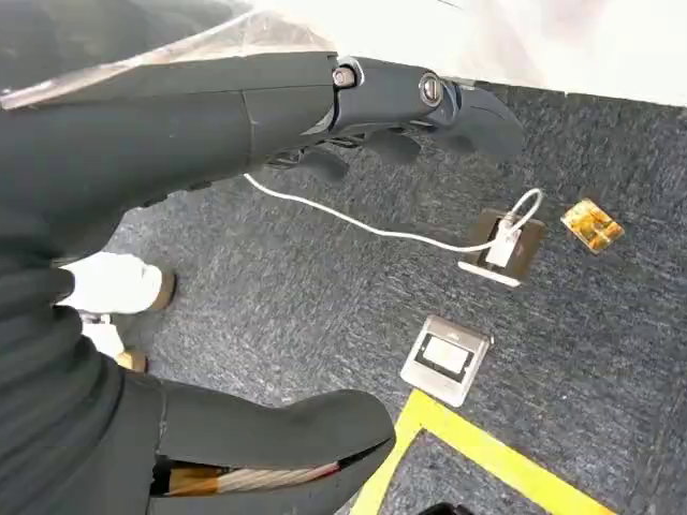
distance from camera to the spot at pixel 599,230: 59 centimetres
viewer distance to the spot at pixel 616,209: 58 centimetres
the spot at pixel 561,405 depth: 53 centimetres
